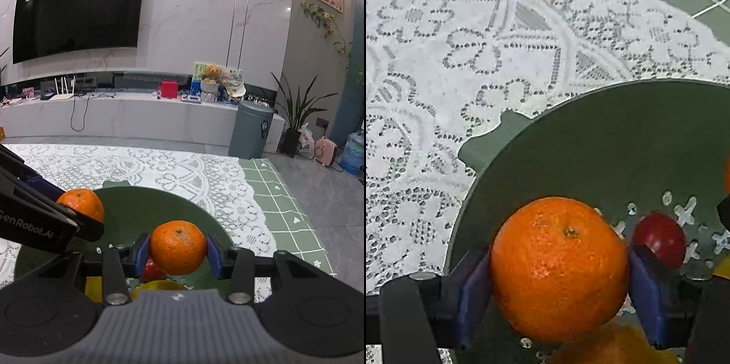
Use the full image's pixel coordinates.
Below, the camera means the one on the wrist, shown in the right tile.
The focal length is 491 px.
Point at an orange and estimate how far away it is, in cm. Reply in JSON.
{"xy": [558, 277], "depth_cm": 13.0}
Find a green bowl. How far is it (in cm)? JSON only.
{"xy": [628, 122], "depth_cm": 23.5}
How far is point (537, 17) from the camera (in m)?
0.380
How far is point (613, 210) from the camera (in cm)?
26.7
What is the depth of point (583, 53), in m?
0.355
